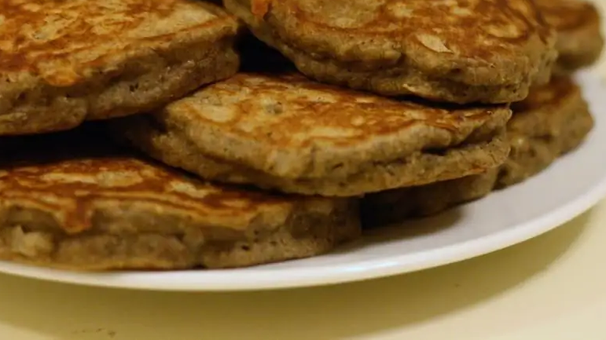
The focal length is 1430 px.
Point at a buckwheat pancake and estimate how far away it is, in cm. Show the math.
Position in the image: (317, 138)
Edges: (115, 126), (507, 144)
Apparent size = √((507 − 115)² + (144 − 126)²) = 392 px
True size ≈ 9.3 cm
Depth = focal length × true size ÷ apparent size = 1430 × 9.3 ÷ 392 = 33.9 cm
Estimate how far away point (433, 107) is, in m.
0.352
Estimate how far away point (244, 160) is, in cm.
33.1
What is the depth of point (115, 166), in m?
0.341
